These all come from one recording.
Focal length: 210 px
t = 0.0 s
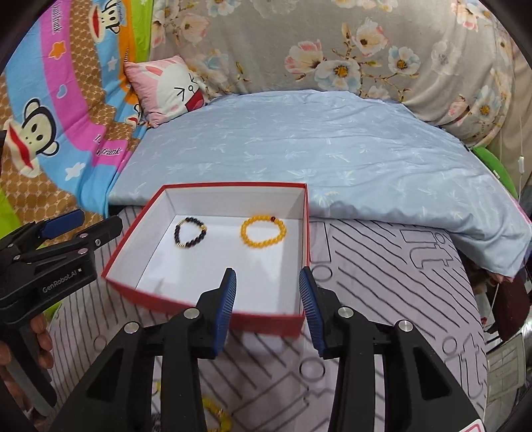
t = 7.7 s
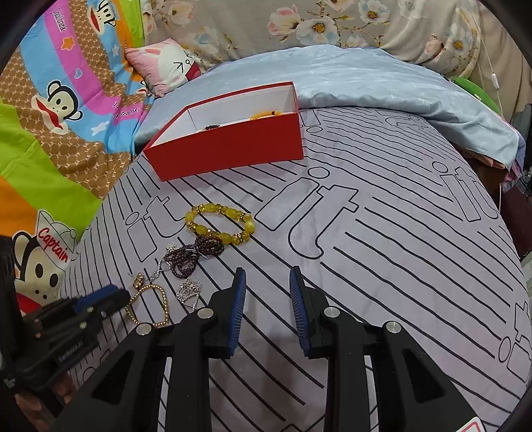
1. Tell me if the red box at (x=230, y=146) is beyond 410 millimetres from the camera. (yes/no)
No.
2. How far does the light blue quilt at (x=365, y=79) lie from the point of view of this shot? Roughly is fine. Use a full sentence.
Looking through the camera, the light blue quilt at (x=365, y=79) is about 387 millimetres away.
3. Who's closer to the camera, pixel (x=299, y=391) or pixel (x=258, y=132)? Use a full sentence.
Comparing pixel (x=299, y=391) with pixel (x=258, y=132), the nearer to the camera is pixel (x=299, y=391).
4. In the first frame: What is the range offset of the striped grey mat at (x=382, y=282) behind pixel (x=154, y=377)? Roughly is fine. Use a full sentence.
With pixel (x=154, y=377) set to zero depth, the striped grey mat at (x=382, y=282) sits at 71 millimetres.
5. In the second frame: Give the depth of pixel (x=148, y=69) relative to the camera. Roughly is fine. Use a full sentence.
The distance from the camera to pixel (x=148, y=69) is 630 millimetres.
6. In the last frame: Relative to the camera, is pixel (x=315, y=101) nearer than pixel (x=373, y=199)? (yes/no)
No.
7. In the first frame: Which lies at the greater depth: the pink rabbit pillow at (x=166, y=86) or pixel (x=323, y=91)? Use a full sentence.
Depth comparison of the pink rabbit pillow at (x=166, y=86) and pixel (x=323, y=91): the farther is pixel (x=323, y=91).
